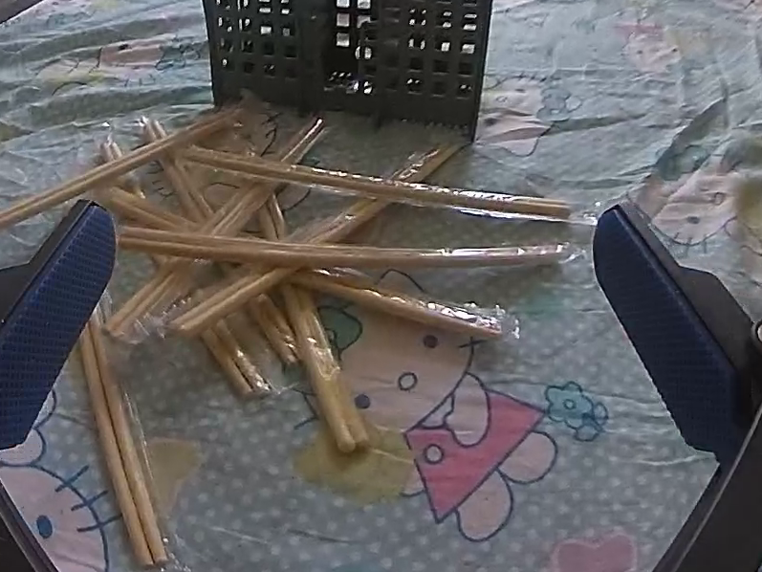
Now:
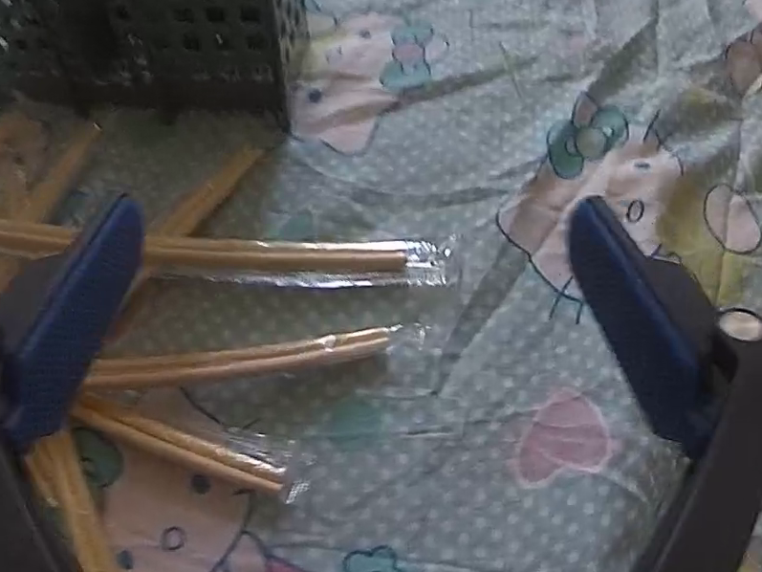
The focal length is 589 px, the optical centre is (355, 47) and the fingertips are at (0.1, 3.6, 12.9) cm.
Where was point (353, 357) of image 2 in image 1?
[537, 263]
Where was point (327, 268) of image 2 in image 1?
[517, 210]
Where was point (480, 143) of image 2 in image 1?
[610, 156]
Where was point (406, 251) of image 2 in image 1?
[570, 207]
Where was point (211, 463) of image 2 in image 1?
[446, 317]
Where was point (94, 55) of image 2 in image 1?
[329, 66]
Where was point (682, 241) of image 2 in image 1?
[750, 220]
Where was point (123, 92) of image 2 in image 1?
[345, 98]
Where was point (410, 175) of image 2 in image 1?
[564, 169]
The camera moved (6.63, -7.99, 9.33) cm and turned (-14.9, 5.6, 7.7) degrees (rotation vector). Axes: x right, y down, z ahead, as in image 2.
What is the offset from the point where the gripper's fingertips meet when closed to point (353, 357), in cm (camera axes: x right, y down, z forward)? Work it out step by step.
Match in image 1: (537, 263)
Lens distortion: significant, but it mostly cancels in the depth
With the camera's turn undone = (537, 263) rotated by (14.9, -5.6, -7.7) degrees = (483, 78)
Disparity in y = 78 - 357 = -279 px
Pixels from centre = 78 - 47 = 31 px
Depth = (focal length * move down - pixels from centre * move ahead) / disparity = (589 * (-7.99) - 31 * 9.33) / (-279) = (-4706.11 - 289.23) / (-279) = -4995.34 / (-279) = 17.9 cm
Right of the camera ~ -0.1 cm
Down from the camera ~ 10.4 cm
Offset = (right, down, depth) - fingertips = (-0.1, 10.4, 17.9) - (0.1, 3.6, 12.9) = (-0.2, 6.8, 5.0) cm
If I closed now, would that point be between the fingertips? no
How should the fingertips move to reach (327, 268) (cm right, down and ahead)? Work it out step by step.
Match in image 1: (517, 210)
Lens distortion: small
With the camera's turn undone = (517, 210) rotated by (14.9, -5.6, -7.7) degrees = (461, 33)
Disparity in y = 33 - 268 = -235 px
Pixels from centre = 33 - 47 = -14 px
Depth = (focal length * move down - pixels from centre * move ahead) / disparity = (589 * (-7.99) - (-14) * 9.33) / (-235) = (-4706.11 - (-130.62)) / (-235) = -4575.49 / (-235) = 19.5 cm
Right of the camera ~ -1.0 cm
Down from the camera ~ 7.7 cm
Offset = (right, down, depth) - fingertips = (-1.0, 7.7, 19.5) - (0.1, 3.6, 12.9) = (-1.1, 4.1, 6.6) cm
If I closed now, would that point be between the fingertips? no
